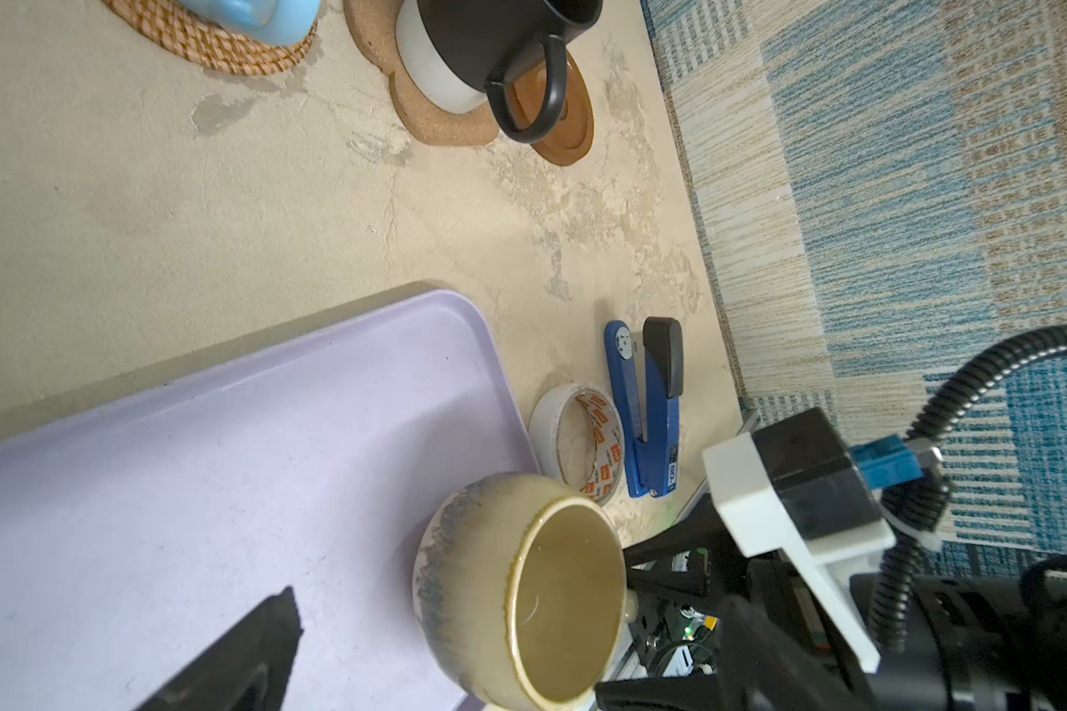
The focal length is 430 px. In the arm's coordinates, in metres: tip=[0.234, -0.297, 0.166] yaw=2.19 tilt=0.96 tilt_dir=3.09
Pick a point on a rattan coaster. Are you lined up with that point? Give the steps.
Rattan coaster: pixel (200, 41)
Where the gripper would land if lowered vertically: (289, 553)
Gap right in the picture ≈ -0.063 m
Gap up in the picture ≈ 0.216 m
Picture right, in the arm's axes = (cos(yaw), sin(yaw)) = (cos(2.19), sin(2.19)) = (-0.580, 0.814)
Picture up, in the arm's axes = (-sin(yaw), cos(yaw)) = (-0.814, -0.580)
Move = gap right × picture right + gap up × picture up = -0.063 × (-0.580, 0.814) + 0.216 × (-0.814, -0.580) = (-0.139, -0.177) m
Goal = tip + move = (0.234, -0.297) + (-0.139, -0.177) = (0.095, -0.474) m
Distance to move = √((-0.139)² + (-0.177)²) = 0.225 m
Lined up (within 0.02 m)? 0.225 ≥ 0.02, so no
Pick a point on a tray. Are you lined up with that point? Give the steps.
Tray: pixel (101, 537)
Where the gripper would land if lowered vertically: (289, 553)
Gap right in the picture ≈ -0.067 m
Gap up in the picture ≈ 0.012 m
Picture right, in the arm's axes = (cos(yaw), sin(yaw)) = (cos(2.19), sin(2.19)) = (-0.580, 0.814)
Picture up, in the arm's axes = (-sin(yaw), cos(yaw)) = (-0.814, -0.580)
Move = gap right × picture right + gap up × picture up = -0.067 × (-0.580, 0.814) + 0.012 × (-0.814, -0.580) = (0.029, -0.061) m
Goal = tip + move = (0.234, -0.297) + (0.029, -0.061) = (0.263, -0.358) m
Distance to move = √(0.029² + (-0.061)²) = 0.068 m
Lined up (within 0.02 m)? 0.068 ≥ 0.02, so no
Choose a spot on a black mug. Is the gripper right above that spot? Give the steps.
Black mug: pixel (493, 39)
Where the gripper would land if lowered vertically: (289, 553)
Gap right in the picture ≈ 0.056 m
Gap up in the picture ≈ 0.249 m
Picture right, in the arm's axes = (cos(yaw), sin(yaw)) = (cos(2.19), sin(2.19)) = (-0.580, 0.814)
Picture up, in the arm's axes = (-sin(yaw), cos(yaw)) = (-0.814, -0.580)
Move = gap right × picture right + gap up × picture up = 0.056 × (-0.580, 0.814) + 0.249 × (-0.814, -0.580) = (-0.235, -0.099) m
Goal = tip + move = (0.234, -0.297) + (-0.235, -0.099) = (-0.001, -0.396) m
Distance to move = √((-0.235)² + (-0.099)²) = 0.255 m
Lined up (within 0.02 m)? 0.255 ≥ 0.02, so no
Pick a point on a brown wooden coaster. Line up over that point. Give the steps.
Brown wooden coaster: pixel (433, 125)
Where the gripper would land if lowered vertically: (289, 553)
Gap right in the picture ≈ 0.061 m
Gap up in the picture ≈ 0.245 m
Picture right, in the arm's axes = (cos(yaw), sin(yaw)) = (cos(2.19), sin(2.19)) = (-0.580, 0.814)
Picture up, in the arm's axes = (-sin(yaw), cos(yaw)) = (-0.814, -0.580)
Move = gap right × picture right + gap up × picture up = 0.061 × (-0.580, 0.814) + 0.245 × (-0.814, -0.580) = (-0.235, -0.092) m
Goal = tip + move = (0.234, -0.297) + (-0.235, -0.092) = (-0.001, -0.389) m
Distance to move = √((-0.235)² + (-0.092)²) = 0.252 m
Lined up already (within 0.02 m)? 0.252 ≥ 0.02, so no
